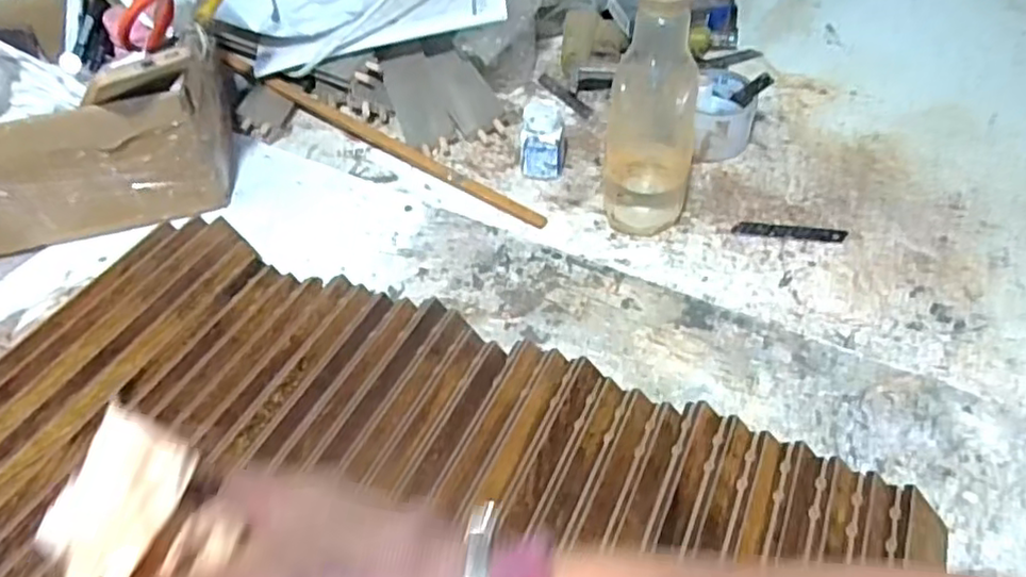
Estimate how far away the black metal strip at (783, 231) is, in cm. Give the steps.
Edges: (732, 228), (846, 237)
True span: about 10.4 cm
Apparent span = sqrt((846 - 732)^2 + (237 - 228)^2) = 114 px
Focal length: about 690 px
Depth = focal length * true span / apparent span = 690 * 10.4 / 114 = 62.9 cm
